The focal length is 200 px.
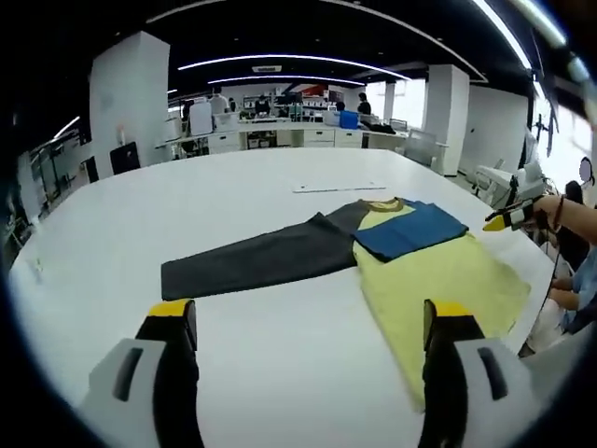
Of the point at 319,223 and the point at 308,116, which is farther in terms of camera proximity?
the point at 308,116

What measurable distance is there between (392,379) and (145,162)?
9.168ft

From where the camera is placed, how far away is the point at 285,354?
0.576 ft

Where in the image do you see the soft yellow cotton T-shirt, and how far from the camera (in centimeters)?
(439,281), 25.7 centimeters

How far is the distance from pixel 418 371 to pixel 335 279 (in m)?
0.176

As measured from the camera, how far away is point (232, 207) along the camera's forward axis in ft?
1.466

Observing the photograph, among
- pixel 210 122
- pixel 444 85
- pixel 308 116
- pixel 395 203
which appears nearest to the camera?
pixel 395 203

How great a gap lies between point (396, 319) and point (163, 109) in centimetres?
352.2

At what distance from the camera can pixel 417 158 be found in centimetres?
243.2

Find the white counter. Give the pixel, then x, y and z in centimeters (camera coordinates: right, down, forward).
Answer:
(233,187), at (-22.1, -9.8, 55.6)

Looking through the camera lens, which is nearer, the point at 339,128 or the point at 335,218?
the point at 335,218

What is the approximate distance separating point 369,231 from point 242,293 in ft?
0.836

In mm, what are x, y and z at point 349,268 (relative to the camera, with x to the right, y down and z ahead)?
(64, 75, 292)

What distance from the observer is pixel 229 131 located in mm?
2043

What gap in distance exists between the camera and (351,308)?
232 mm

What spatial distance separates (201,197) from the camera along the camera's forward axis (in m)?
0.490

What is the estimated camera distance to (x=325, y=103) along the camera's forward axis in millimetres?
5317

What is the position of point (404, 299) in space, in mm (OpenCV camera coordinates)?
(135, 110, 234)

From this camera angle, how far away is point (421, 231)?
365mm
